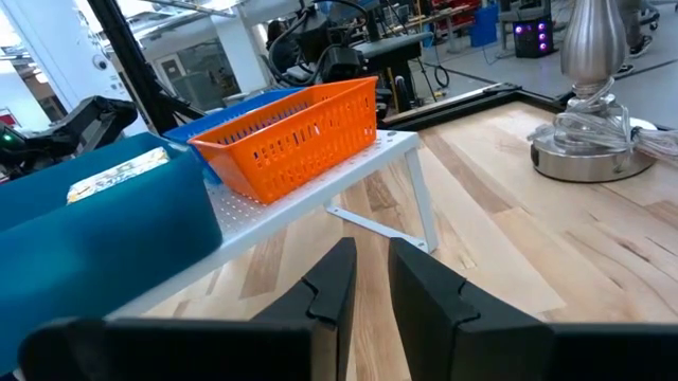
pixel (610, 189) farther than pixel (279, 179) by - 4.3 inches.
range delta pixel (525, 71) minus pixel (287, 43) - 130.6 inches.
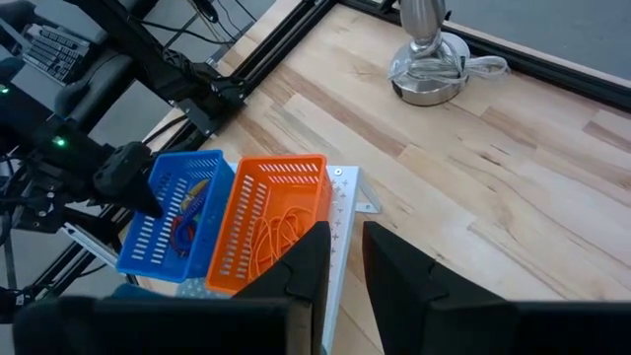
pixel (105, 99) farther than pixel (304, 68) by - 8.5 inches.
range delta pixel (53, 19) minus pixel (340, 174) - 27.0 inches.
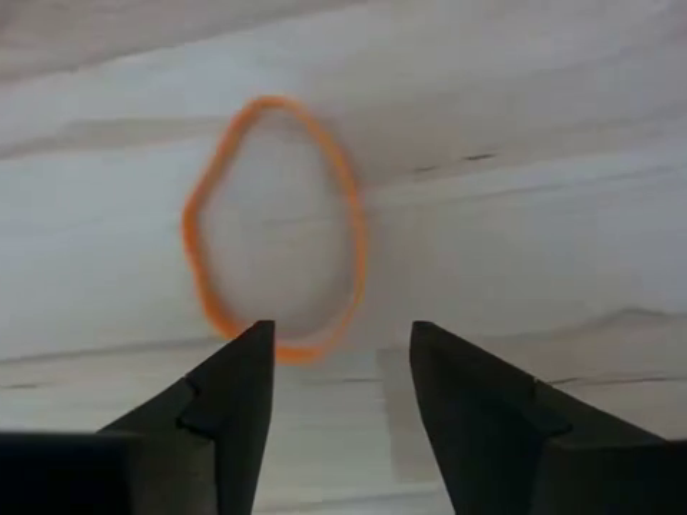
pixel (347, 378) farther than pixel (251, 494) by - 2.1 inches.
range delta pixel (108, 389) minus pixel (463, 52) - 1.0 inches.
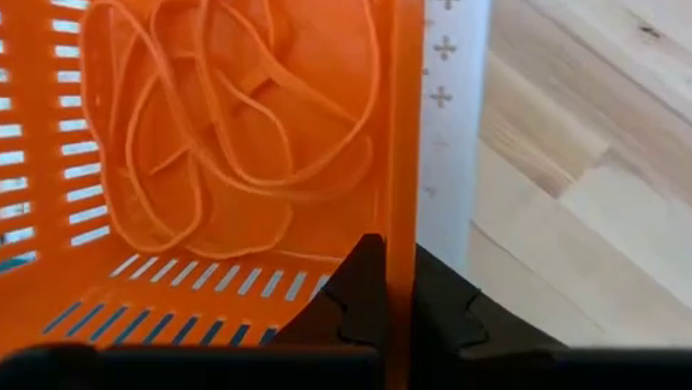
pixel (557, 251) farther than pixel (299, 247) by - 3.7 inches.
